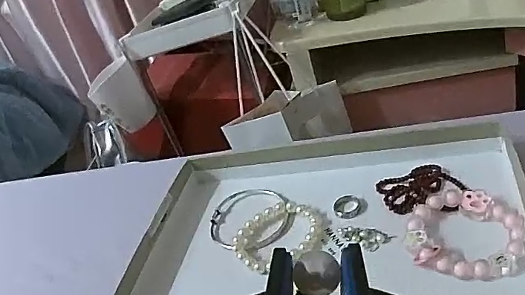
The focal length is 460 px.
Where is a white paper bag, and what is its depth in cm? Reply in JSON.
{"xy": [287, 117], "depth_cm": 69.5}
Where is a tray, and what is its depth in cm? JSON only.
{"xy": [179, 279], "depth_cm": 34.5}
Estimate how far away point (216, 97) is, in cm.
76.7
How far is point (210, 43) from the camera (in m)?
0.935
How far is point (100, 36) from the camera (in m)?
1.054
